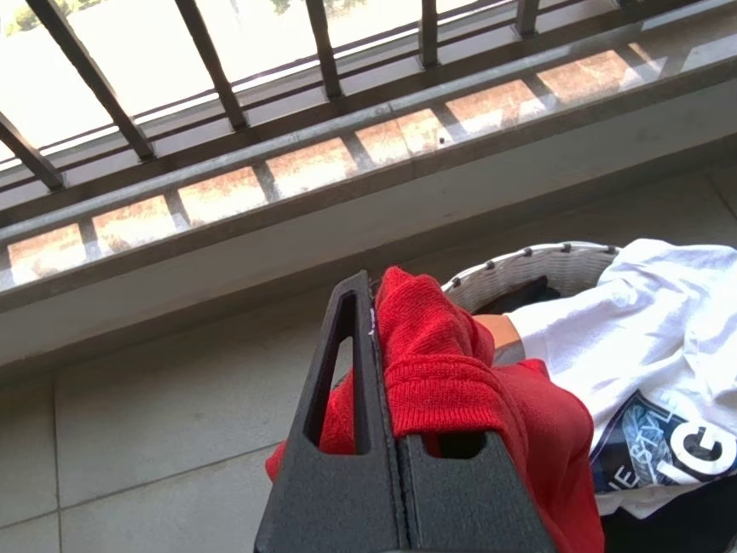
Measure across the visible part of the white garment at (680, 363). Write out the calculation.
Physical size ≈ 21.8 cm
Edge pixels: (623, 249), (735, 471)
Size in pixels = sqrt((735 - 623)^2 + (471 - 249)^2) = 249 px
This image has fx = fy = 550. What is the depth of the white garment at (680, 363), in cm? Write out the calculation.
Distance from the camera = focal length * physical size / size in pixels = 550 * 21.8 / 249 = 48.2 cm
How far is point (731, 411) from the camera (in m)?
0.470
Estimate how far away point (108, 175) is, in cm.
73.7
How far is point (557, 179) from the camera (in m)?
0.884
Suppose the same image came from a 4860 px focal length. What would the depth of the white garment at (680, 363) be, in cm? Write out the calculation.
Distance from the camera = focal length * physical size / size in pixels = 4860 * 21.8 / 249 = 425.5 cm
